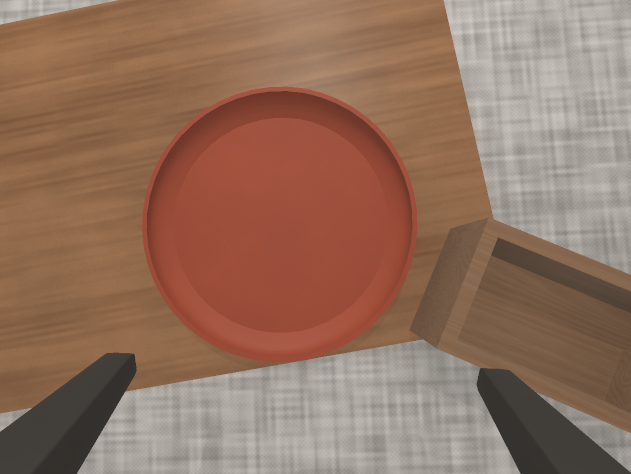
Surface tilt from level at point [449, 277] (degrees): 90 deg
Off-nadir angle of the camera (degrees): 5 deg
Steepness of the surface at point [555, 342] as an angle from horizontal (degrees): 0 deg
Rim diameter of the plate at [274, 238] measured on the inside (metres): 0.129 meters
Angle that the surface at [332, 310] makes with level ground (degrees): 0 deg
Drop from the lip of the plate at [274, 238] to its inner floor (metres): 0.010 meters
